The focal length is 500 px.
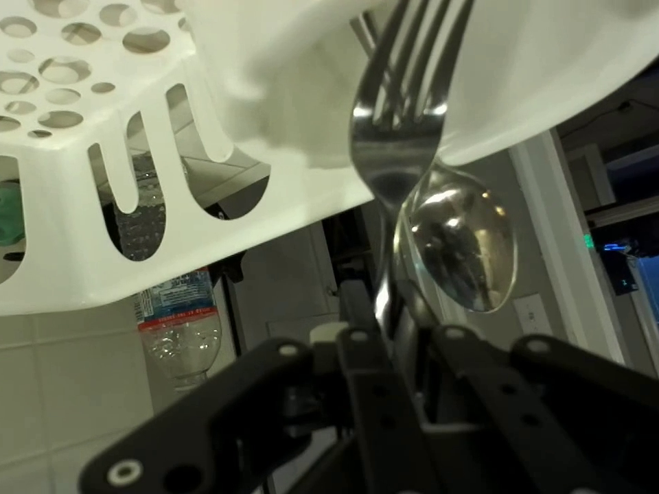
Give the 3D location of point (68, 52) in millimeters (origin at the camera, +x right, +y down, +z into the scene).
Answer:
(-127, -95, 238)

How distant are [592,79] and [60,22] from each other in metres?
0.214

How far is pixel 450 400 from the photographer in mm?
115

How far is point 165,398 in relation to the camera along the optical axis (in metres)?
0.616

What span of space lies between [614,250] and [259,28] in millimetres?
2501

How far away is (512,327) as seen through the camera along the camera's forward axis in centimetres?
126.2

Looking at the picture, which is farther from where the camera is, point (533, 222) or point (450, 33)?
point (533, 222)

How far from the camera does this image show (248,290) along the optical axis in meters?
2.169

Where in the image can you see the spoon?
[464, 239]

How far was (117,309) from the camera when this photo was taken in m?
0.598

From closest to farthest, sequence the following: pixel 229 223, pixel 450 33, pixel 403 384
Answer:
1. pixel 403 384
2. pixel 450 33
3. pixel 229 223

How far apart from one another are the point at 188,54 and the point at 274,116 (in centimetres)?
13.4

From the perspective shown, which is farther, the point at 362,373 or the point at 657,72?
the point at 657,72

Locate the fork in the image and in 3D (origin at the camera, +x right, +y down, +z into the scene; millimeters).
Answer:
[397,155], at (19, -26, 146)

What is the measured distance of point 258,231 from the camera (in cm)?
24.9

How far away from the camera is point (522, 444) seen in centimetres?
8.4

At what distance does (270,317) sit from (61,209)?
76.16 inches

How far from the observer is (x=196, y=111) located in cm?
25.9

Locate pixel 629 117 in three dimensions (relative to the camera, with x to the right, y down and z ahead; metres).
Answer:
(1.513, -0.657, 2.686)
